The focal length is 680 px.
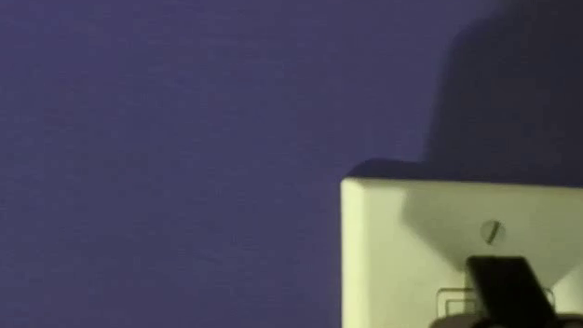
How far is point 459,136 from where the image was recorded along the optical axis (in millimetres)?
182

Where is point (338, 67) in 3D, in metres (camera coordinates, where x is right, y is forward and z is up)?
(0.013, 0.182, 0.025)

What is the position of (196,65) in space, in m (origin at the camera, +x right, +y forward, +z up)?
(-0.023, 0.178, 0.024)

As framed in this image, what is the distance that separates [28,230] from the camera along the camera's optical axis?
6.45 inches

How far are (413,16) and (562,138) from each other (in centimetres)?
5.3

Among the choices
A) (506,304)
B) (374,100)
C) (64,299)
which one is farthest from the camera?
(374,100)

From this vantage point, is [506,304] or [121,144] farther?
[121,144]

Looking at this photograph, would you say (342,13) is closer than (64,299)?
No

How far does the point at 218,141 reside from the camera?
174 mm

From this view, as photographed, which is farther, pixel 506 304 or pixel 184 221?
pixel 184 221

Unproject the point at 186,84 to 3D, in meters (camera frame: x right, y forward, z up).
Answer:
(-0.025, 0.176, 0.019)

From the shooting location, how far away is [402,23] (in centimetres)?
18.8

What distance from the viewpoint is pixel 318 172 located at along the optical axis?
17.5 centimetres

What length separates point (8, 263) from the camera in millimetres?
162

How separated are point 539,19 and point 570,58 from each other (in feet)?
0.05

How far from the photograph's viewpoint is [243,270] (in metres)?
0.17

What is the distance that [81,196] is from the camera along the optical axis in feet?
0.55

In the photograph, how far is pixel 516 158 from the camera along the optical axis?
0.598 ft

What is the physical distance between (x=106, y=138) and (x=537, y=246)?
112 mm

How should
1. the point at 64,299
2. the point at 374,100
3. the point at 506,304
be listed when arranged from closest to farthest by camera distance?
the point at 506,304 < the point at 64,299 < the point at 374,100

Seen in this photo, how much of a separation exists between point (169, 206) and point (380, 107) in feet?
0.20

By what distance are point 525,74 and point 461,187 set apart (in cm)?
4.0

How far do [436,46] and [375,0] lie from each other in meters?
0.02
